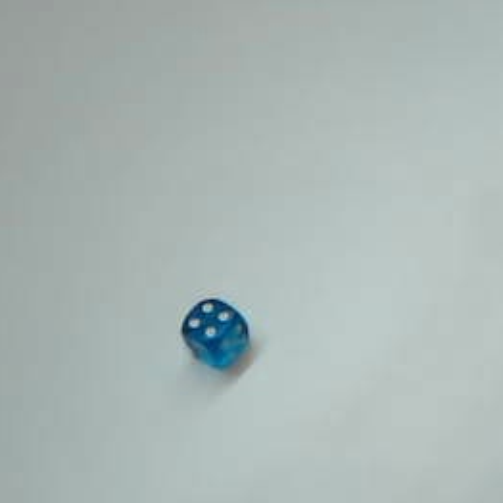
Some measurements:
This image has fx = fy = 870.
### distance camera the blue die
Approx. 20.0 cm

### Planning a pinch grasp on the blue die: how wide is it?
Approx. 1.6 cm

